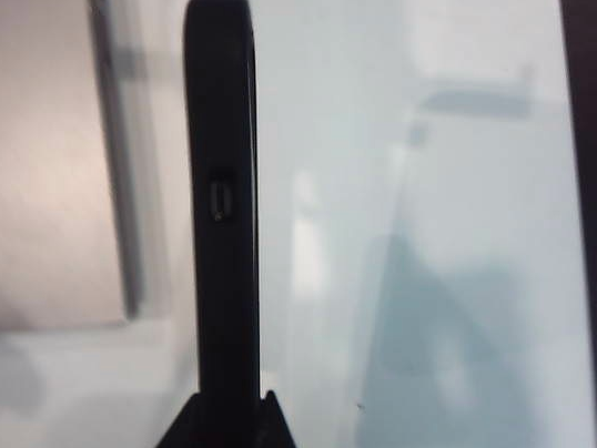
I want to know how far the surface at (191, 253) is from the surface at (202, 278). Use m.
0.165 metres.
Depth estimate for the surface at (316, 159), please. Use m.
0.231 metres.
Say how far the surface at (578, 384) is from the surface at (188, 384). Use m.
0.174 metres.
